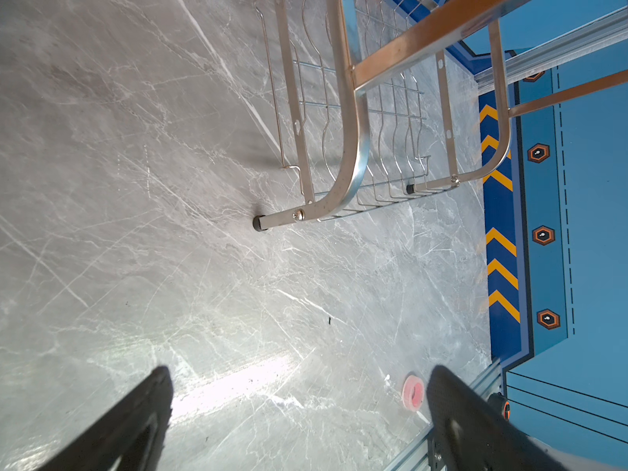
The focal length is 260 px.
- measured depth of pixel x=190, y=300 (inches): 9
- which nearer pixel x=564, y=144 or pixel x=62, y=213: pixel x=62, y=213
- pixel x=520, y=240 distance to camera (inches): 29
- depth to pixel x=608, y=458 (inches): 25
- real distance pixel x=190, y=300 to pixel x=608, y=458 (inches): 38
- estimated depth of pixel x=579, y=35 (inches): 24
- estimated depth of pixel x=481, y=347 (inches): 27
- 3D dist pixel x=481, y=347 to pixel x=62, y=213 (inches): 32
